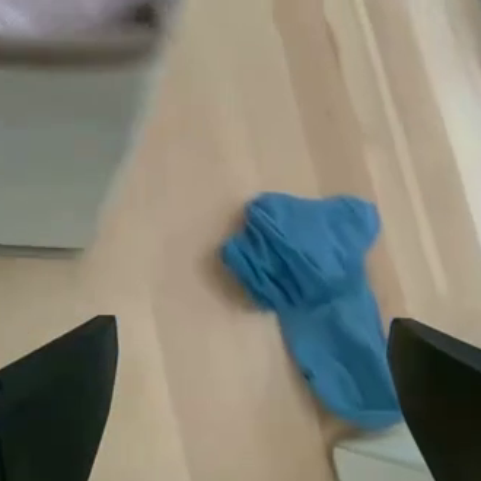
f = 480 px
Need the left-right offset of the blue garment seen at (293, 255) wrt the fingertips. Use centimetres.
Right by 4.4cm

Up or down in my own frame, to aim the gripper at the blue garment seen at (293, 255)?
Down

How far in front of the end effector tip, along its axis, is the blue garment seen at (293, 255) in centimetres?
Approx. 19.6cm

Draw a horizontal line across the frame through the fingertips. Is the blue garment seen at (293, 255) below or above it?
Above

